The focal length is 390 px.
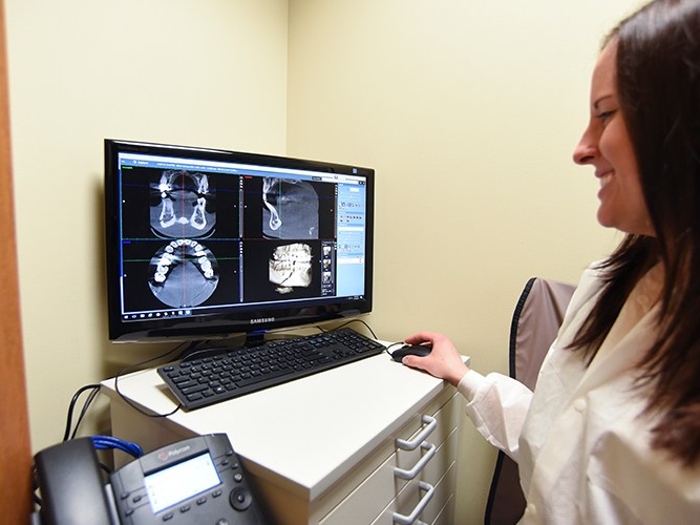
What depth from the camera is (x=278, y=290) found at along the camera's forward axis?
110 cm

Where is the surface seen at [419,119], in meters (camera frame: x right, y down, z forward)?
(0.22, -0.44, 1.20)

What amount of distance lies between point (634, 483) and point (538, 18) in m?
1.06

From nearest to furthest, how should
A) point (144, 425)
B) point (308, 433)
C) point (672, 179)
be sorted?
point (672, 179)
point (308, 433)
point (144, 425)

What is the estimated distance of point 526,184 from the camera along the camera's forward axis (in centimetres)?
105

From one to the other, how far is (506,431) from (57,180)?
1102 mm

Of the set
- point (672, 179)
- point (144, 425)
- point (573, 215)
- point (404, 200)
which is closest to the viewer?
point (672, 179)

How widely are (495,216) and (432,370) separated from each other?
0.47 metres

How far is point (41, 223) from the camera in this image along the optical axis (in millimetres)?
834

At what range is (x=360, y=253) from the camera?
4.12ft

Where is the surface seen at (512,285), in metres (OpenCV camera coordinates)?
(0.46, 0.06, 1.09)

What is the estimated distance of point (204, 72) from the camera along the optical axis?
113 cm

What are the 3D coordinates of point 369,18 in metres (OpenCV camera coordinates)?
(0.07, -0.80, 1.27)

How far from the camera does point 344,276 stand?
123cm

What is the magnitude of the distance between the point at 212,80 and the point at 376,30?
0.54m

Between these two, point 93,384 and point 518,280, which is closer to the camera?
point 93,384

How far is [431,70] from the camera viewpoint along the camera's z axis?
1171mm

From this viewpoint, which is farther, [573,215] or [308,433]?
[573,215]

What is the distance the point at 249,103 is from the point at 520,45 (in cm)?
83

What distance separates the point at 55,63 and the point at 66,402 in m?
0.73

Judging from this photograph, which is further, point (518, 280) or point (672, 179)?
point (518, 280)

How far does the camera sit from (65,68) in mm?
848

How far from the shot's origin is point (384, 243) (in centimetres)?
131
